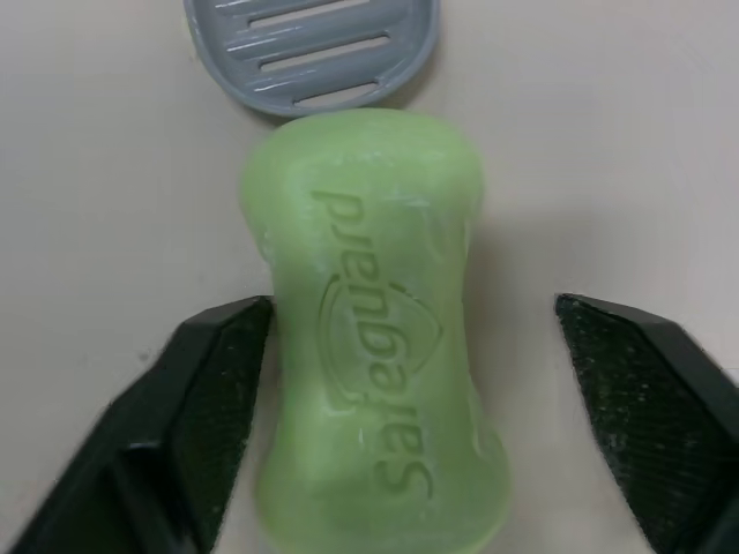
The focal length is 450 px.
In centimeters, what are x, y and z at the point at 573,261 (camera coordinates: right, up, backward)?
(4.8, 0.4, -10.8)

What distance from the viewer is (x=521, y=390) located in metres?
0.099

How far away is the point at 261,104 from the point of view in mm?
106

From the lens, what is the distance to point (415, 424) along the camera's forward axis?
7.4cm

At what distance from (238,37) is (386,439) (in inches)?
3.85

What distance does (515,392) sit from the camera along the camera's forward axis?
3.90 inches

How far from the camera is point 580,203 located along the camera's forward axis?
0.363 ft

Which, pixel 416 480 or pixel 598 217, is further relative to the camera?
pixel 598 217

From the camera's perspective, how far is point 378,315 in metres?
0.076

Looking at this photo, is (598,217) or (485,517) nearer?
(485,517)

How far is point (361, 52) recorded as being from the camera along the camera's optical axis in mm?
109

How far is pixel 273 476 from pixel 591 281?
82 mm

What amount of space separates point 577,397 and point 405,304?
0.165ft

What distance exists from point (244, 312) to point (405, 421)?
3.7 cm

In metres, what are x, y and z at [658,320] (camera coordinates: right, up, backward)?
(0.049, -0.007, -0.076)

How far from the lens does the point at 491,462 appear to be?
0.079 m

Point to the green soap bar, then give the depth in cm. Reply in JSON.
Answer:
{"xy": [375, 335], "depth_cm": 7.5}
